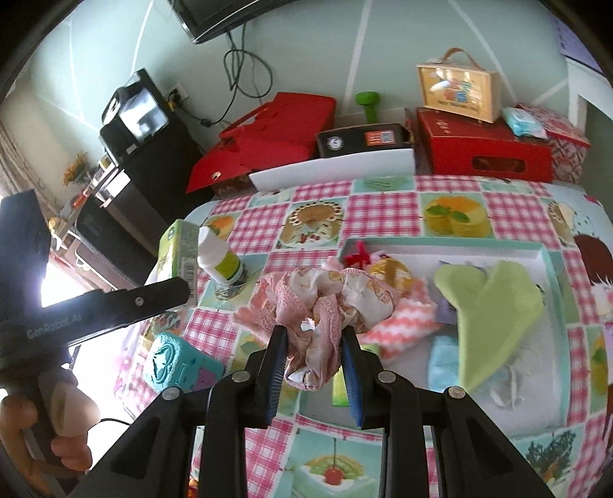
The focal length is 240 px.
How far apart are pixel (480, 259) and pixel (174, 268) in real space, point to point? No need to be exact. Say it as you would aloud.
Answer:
thirty-three centimetres
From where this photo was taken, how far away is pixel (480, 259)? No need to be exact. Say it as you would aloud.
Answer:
twenty-five centimetres
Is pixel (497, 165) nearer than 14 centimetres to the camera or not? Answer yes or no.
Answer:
no
